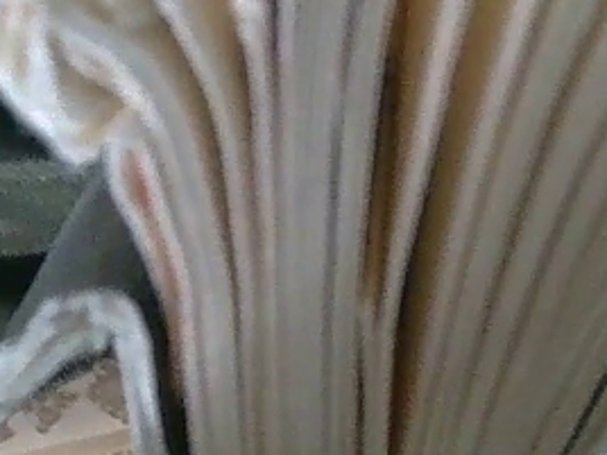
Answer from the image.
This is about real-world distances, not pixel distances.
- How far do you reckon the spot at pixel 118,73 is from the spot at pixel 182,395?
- Approx. 0.021 meters
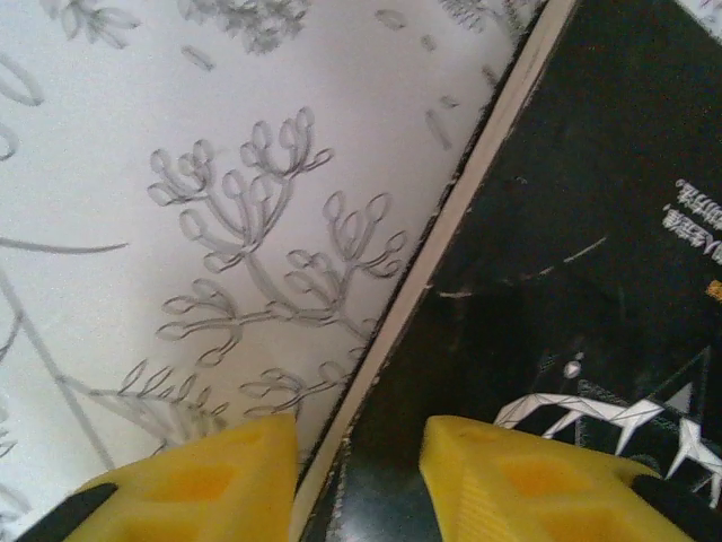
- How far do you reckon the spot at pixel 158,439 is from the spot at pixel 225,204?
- Approx. 0.051 meters
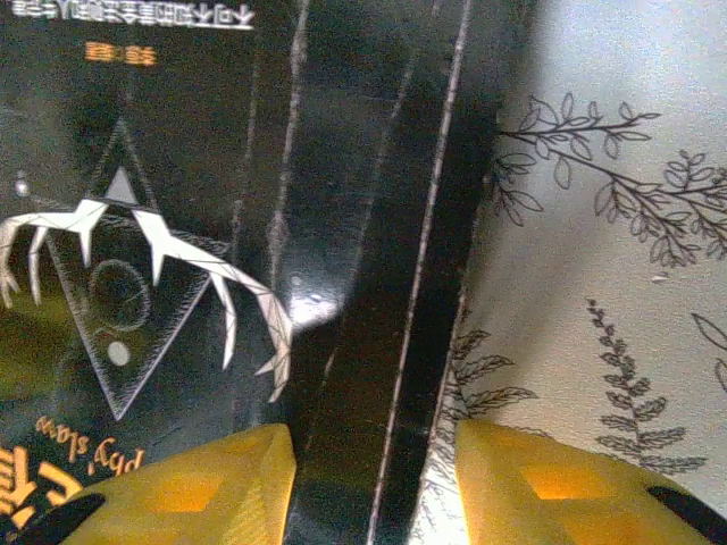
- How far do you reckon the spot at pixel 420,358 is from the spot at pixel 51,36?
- Approx. 0.115 meters
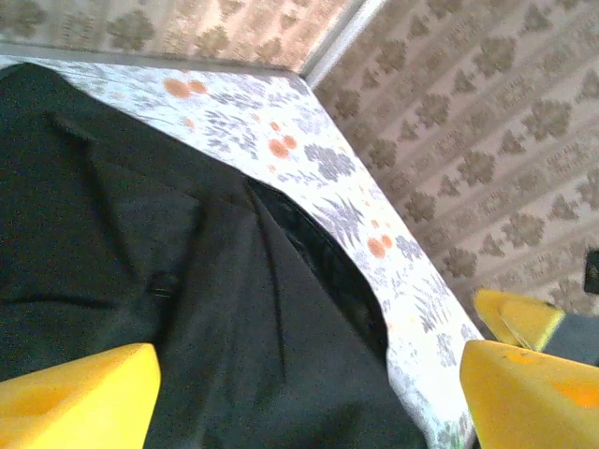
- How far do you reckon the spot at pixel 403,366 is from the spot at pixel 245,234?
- Approx. 0.346 meters
